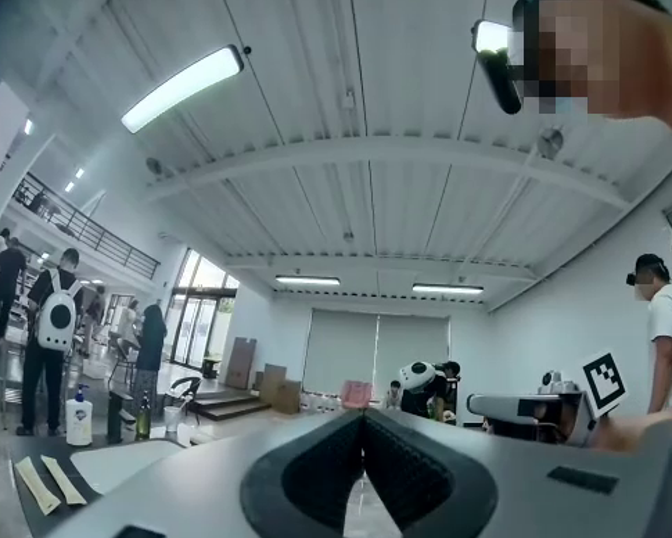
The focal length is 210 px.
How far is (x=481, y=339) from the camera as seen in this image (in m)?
4.10

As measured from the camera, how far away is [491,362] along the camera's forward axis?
379.9 cm

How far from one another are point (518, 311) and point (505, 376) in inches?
58.80

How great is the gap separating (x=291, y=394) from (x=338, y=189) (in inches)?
167.97

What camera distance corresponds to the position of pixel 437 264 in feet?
9.95

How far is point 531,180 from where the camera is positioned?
57.31 inches

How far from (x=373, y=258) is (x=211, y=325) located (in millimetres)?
5064

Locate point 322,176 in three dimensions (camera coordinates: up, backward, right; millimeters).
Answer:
(928, -2081, -148)

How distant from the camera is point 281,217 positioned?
276.2 centimetres

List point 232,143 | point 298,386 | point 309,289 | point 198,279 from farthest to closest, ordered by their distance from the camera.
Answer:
point 198,279
point 309,289
point 298,386
point 232,143

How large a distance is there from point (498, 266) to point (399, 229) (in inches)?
71.09

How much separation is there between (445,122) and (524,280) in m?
2.90

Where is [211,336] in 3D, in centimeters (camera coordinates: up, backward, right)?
(-180.2, -540.8, -361.7)

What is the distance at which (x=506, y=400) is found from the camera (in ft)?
0.58

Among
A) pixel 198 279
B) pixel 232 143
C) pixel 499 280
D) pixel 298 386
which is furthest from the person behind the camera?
pixel 198 279

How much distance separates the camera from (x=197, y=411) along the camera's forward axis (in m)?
2.71

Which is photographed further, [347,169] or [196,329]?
[196,329]

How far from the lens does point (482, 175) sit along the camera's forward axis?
1.62 metres

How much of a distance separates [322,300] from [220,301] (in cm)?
307.9

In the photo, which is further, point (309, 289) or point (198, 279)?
point (198, 279)

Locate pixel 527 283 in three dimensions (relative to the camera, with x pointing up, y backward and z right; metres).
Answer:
(-0.128, -2.827, 3.339)

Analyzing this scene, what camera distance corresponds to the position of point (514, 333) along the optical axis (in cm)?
329.0

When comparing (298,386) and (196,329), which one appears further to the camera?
(196,329)
